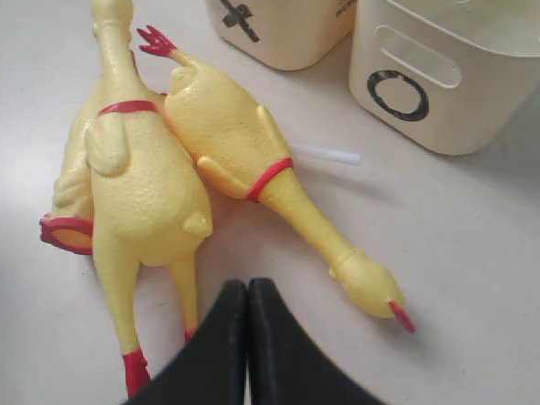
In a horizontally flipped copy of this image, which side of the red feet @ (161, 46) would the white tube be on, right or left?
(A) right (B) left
B
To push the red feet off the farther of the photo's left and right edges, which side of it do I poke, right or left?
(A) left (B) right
A
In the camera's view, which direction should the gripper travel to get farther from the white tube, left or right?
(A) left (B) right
A
